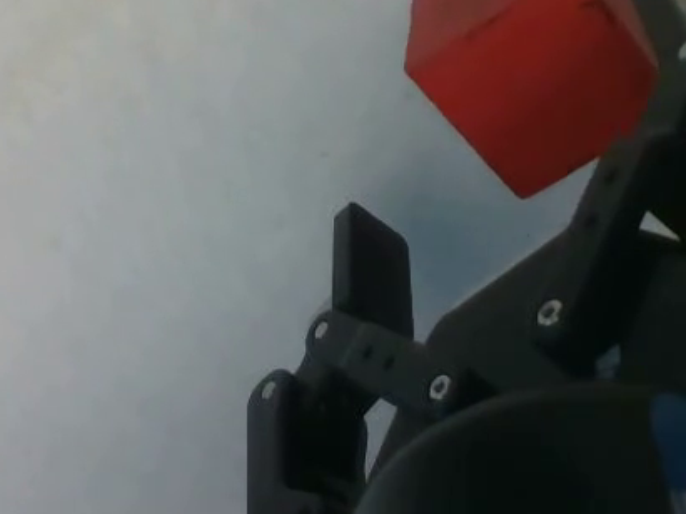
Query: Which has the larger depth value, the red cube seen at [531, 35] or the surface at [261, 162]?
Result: The surface at [261, 162].
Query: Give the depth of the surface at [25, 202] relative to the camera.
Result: 0.349 m.
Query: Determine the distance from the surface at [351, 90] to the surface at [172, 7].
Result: 0.057 m.
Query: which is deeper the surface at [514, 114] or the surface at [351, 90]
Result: The surface at [351, 90].
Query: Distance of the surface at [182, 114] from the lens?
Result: 0.319 m.
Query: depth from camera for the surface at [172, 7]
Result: 0.297 m.
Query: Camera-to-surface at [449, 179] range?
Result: 0.323 m.
